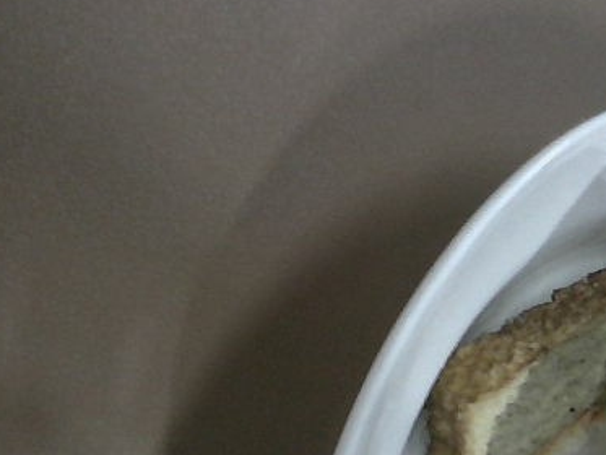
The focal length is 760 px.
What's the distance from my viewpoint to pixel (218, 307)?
15.4 cm
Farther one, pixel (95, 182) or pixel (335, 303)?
pixel (335, 303)
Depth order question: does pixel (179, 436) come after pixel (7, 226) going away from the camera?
yes
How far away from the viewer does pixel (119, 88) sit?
13.8 cm
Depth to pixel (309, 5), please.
15.8 cm
